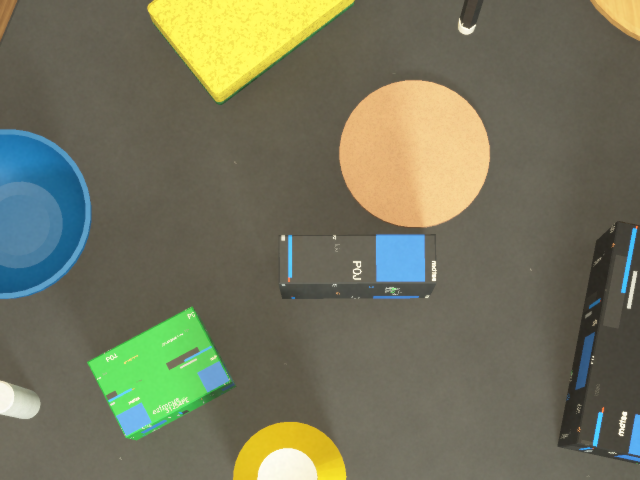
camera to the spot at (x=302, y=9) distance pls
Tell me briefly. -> The spot at (x=302, y=9) sits about 0.915 metres away.
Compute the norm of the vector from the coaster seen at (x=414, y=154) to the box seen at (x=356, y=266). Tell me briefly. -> My estimate is 0.109 metres.
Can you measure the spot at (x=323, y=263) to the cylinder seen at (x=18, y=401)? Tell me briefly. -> Approximately 0.186 metres.
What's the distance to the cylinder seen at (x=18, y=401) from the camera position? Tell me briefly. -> The depth is 0.846 metres.
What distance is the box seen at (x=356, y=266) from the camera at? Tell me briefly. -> About 0.851 metres.
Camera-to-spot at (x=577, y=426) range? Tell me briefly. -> Approximately 0.841 metres.
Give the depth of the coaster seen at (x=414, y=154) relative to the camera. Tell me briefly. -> 0.928 metres from the camera.
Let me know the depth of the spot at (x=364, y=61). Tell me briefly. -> It's about 0.942 metres away.
